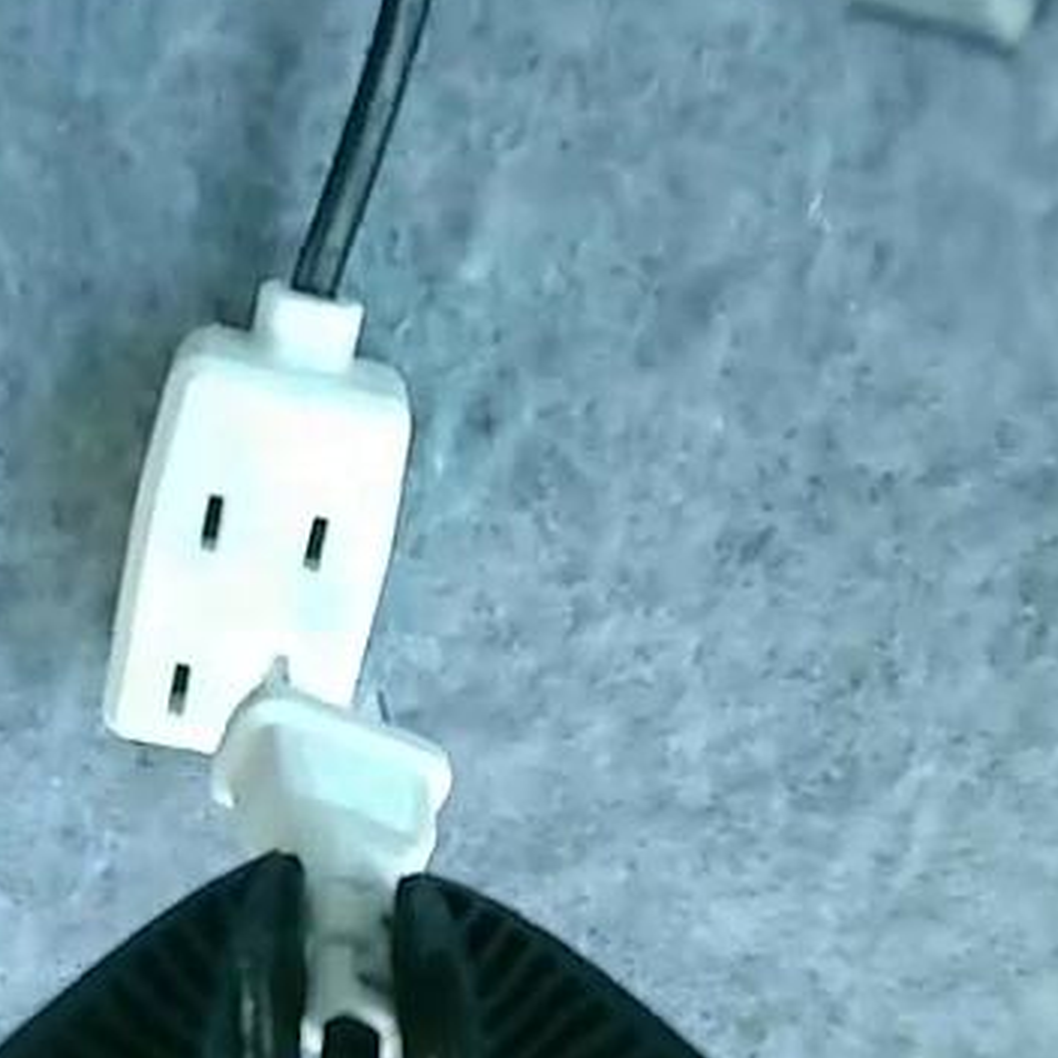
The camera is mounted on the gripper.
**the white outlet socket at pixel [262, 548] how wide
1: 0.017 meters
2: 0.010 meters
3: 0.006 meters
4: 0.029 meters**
4

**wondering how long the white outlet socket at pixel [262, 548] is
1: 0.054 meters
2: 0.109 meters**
1

